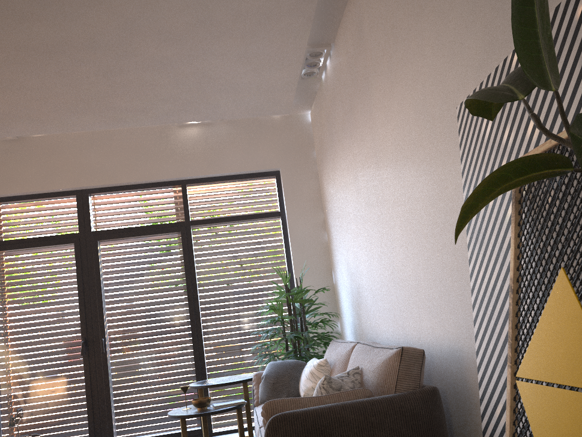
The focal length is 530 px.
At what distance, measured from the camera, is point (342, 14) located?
4472 millimetres

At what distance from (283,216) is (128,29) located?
2.84m

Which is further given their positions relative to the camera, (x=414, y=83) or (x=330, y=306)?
(x=330, y=306)

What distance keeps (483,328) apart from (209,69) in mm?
3501

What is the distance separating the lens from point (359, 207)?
4.58 meters

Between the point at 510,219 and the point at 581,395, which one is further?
the point at 510,219

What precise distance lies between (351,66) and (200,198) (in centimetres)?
266

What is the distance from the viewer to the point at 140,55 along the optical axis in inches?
175

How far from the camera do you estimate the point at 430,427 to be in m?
2.58

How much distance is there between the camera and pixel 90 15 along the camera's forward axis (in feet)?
12.6

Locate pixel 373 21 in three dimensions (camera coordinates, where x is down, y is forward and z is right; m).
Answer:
(-1.34, 3.71, 0.56)

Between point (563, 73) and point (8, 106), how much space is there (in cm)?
484

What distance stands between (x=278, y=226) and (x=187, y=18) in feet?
9.36

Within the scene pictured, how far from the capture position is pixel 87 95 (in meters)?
5.01

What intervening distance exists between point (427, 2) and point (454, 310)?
5.26 ft

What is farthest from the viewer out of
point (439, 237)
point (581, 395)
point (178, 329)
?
point (178, 329)

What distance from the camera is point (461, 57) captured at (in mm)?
2475

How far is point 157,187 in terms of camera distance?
245 inches

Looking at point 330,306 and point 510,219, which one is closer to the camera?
point 510,219

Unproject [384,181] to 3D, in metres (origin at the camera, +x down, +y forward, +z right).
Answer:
(-0.26, 3.81, 0.67)

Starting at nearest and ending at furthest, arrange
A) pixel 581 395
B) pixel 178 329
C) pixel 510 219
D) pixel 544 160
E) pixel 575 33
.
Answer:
1. pixel 544 160
2. pixel 581 395
3. pixel 575 33
4. pixel 510 219
5. pixel 178 329

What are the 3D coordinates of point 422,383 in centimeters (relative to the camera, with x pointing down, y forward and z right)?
(88, 278, 70)

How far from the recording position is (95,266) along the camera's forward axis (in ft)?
19.5
